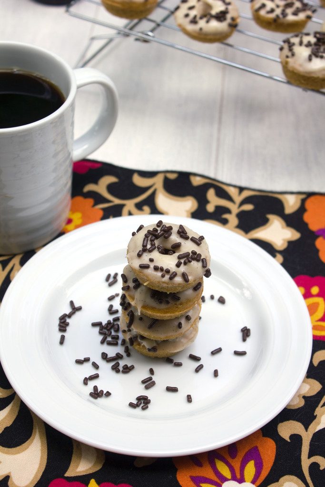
width check, the glazed mini doughnut at column 168, row 257 vs 0.09 meters: is it wider
Reply YES or NO. Answer: NO
From the image, estimate how long the stack of mini doughnuts at column 163, row 288 really is. Round it. Tell me briefly. Answer: About 0.08 meters, I think.
Could a parallel gripper set to 0.02 meters close around the stack of mini doughnuts at column 163, row 288? Reply YES or NO. Answer: NO
Please report the distance between the lens and the glazed mini doughnut at column 168, row 257. Round it. Tell me briefly. Answer: About 0.48 meters.
Pick the nearer of the stack of mini doughnuts at column 163, row 288 and the mug handle at column 103, row 115. Tell me briefly. Answer: The stack of mini doughnuts sits closer.
